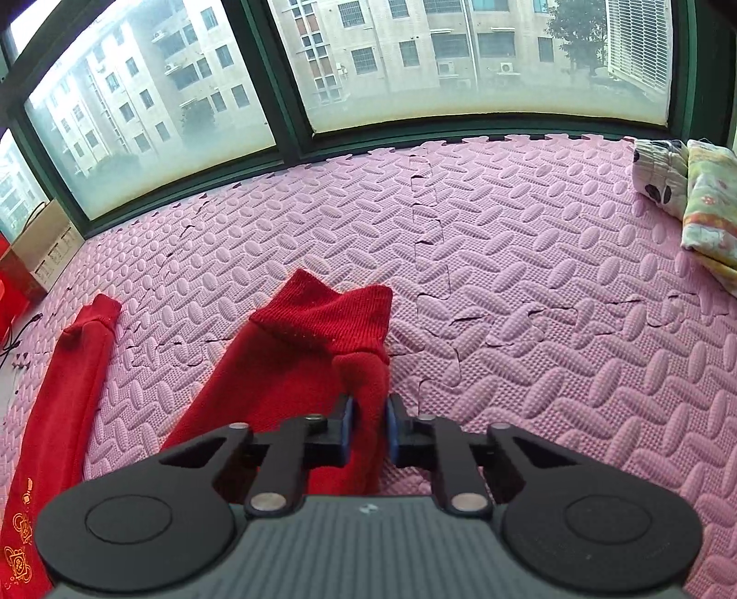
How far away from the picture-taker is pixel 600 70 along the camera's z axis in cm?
29.2

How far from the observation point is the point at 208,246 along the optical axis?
338 mm

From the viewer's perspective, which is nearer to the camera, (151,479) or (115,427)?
(151,479)

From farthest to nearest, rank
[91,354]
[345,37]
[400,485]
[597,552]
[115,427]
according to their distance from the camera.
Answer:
[345,37] → [91,354] → [115,427] → [400,485] → [597,552]

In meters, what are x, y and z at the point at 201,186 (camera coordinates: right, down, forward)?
(-0.265, -0.212, 0.474)

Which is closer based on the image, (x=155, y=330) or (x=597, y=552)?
(x=597, y=552)

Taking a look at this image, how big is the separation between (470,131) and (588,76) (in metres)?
0.207

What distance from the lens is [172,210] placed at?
17.69 inches

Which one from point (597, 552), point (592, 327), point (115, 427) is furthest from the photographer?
point (115, 427)

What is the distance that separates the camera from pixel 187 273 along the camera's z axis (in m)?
0.317

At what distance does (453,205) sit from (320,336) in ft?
0.583

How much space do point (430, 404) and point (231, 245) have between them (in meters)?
0.259

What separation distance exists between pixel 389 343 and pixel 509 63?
408 millimetres

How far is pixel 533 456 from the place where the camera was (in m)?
0.074

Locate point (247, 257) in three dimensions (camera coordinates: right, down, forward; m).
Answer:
(-0.111, -0.057, 0.301)

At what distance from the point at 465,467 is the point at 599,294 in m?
0.179

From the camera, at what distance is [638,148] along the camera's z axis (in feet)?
0.682

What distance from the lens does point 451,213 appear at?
0.274m

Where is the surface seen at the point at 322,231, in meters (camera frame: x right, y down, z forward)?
(-0.040, -0.078, 0.296)

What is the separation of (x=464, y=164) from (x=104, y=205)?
29.28 inches

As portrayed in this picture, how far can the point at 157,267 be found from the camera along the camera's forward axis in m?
0.346

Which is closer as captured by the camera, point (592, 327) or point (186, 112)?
point (592, 327)

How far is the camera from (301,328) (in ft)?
0.609
